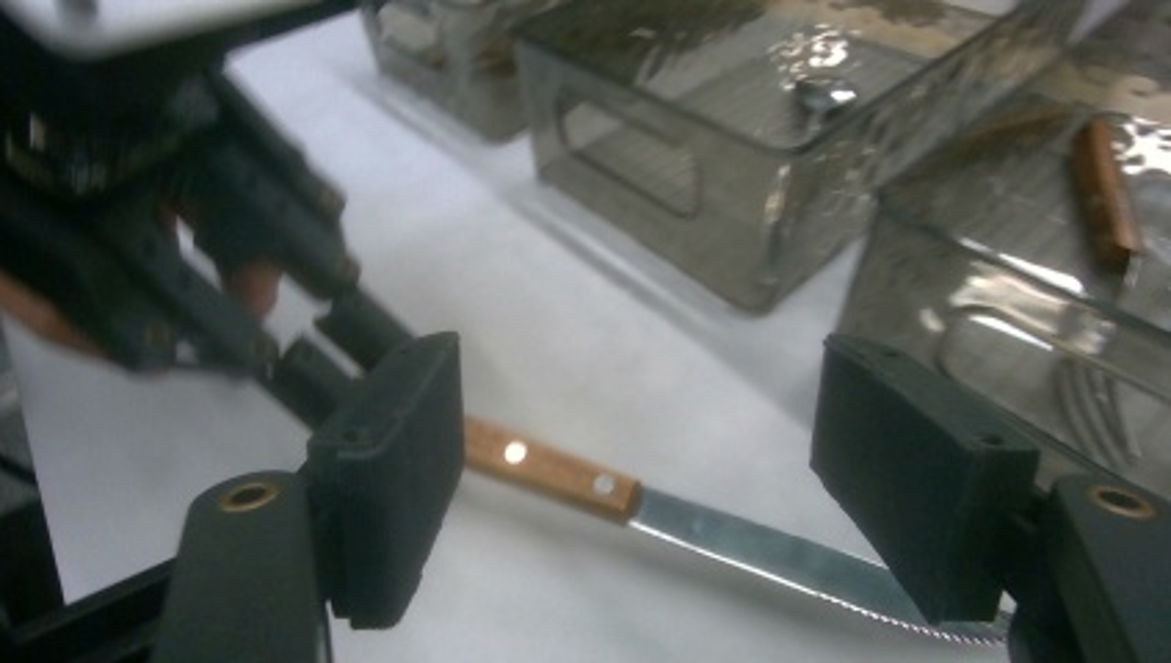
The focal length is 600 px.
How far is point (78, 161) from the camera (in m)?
0.13
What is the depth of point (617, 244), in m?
0.28
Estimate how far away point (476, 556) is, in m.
0.19
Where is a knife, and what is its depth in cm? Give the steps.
Location: (816, 570)
Edge pixels: (723, 561), (739, 517)
Span in the image = sqrt((739 - 723)**2 + (561 - 517)**2) = 47 px
True span ~ 1.3 cm
Distance from the camera = focal length * true span / span in the image = 600 * 1.3 / 47 = 16.6 cm
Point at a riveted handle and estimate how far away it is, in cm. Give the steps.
Location: (506, 454)
Edge pixels: (540, 490), (556, 449)
Span in the image = sqrt((556 - 540)**2 + (490 - 449)**2) = 44 px
True span ~ 1.3 cm
Distance from the camera = focal length * true span / span in the image = 600 * 1.3 / 44 = 17.7 cm
